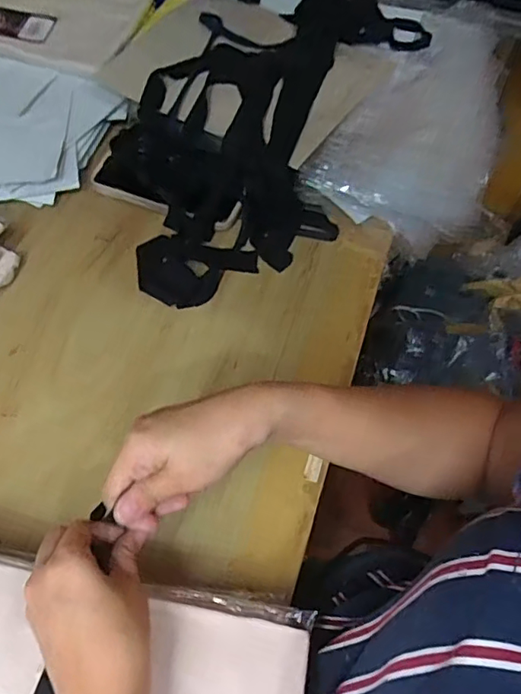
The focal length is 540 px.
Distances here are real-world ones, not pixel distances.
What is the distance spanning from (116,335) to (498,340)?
48.5 cm

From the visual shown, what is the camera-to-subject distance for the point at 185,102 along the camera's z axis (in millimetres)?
563

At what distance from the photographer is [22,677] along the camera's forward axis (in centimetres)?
26.7

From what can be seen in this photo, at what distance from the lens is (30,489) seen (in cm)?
40.8

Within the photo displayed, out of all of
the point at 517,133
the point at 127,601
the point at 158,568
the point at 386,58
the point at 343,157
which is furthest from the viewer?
the point at 517,133

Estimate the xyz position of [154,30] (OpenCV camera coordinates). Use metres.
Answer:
(-0.121, -0.356, 0.641)

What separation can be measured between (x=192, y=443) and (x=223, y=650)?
121 mm

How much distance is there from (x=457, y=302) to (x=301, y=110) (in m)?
0.51

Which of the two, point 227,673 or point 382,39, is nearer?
point 227,673

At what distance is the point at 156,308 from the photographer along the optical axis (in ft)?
1.65

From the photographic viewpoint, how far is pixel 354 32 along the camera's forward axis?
63.2cm

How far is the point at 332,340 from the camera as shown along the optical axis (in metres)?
0.50

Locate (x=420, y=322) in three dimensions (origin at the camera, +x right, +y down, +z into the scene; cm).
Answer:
(25.8, -3.5, 88.5)

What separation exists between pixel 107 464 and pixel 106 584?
0.567 ft

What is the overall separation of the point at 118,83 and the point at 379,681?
2.031ft

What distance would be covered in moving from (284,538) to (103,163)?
0.42 metres

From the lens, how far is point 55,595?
253 millimetres

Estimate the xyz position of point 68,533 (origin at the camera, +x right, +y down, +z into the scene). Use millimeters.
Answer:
(-105, 103, 281)

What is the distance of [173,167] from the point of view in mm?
569

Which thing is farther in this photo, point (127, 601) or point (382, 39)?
point (382, 39)

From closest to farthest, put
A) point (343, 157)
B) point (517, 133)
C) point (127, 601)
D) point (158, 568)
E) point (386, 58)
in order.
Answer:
point (127, 601)
point (158, 568)
point (343, 157)
point (386, 58)
point (517, 133)

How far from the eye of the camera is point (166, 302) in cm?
50.7

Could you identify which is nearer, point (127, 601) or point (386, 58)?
point (127, 601)
